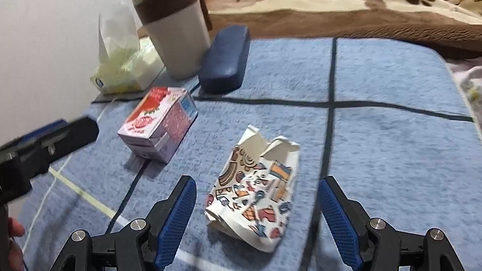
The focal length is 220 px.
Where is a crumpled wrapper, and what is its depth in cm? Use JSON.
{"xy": [255, 192], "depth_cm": 12.5}
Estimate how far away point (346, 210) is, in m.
0.083
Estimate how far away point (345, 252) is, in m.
0.072
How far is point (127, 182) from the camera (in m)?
0.185
